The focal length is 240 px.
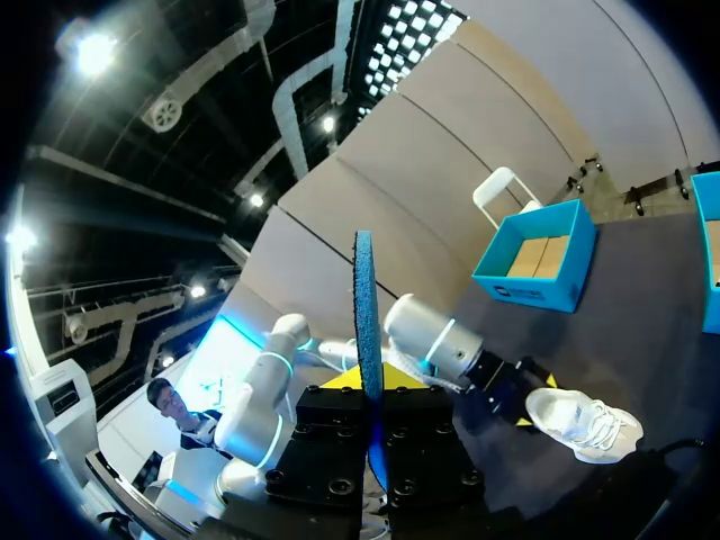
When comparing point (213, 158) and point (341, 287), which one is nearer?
point (341, 287)

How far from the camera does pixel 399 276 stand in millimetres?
1804

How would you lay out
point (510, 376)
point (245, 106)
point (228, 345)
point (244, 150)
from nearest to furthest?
1. point (510, 376)
2. point (228, 345)
3. point (245, 106)
4. point (244, 150)

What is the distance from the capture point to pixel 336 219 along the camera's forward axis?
5.583ft

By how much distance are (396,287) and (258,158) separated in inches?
210.76

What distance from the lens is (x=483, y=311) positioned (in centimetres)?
83.3

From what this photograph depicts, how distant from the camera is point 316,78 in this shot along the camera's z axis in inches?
154.66

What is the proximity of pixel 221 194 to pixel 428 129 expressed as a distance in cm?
555.4

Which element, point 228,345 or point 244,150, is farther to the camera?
point 244,150

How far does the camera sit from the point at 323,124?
5.101 metres

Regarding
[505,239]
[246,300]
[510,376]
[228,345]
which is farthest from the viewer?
[246,300]

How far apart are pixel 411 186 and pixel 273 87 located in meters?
4.194

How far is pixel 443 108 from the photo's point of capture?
1601 millimetres

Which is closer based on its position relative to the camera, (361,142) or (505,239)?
(505,239)

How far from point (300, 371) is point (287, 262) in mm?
992

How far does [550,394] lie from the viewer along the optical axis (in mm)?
329

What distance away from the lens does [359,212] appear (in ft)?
5.851

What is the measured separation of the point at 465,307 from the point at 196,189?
581.2cm

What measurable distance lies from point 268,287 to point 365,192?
1117 millimetres

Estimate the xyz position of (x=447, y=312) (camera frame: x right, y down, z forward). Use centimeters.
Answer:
(59.5, 29.8, 190.6)

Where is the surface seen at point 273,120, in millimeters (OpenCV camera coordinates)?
(-2431, -3708, 4380)

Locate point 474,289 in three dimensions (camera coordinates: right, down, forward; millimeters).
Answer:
(432, 58, 982)

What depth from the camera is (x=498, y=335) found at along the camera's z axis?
0.682 m
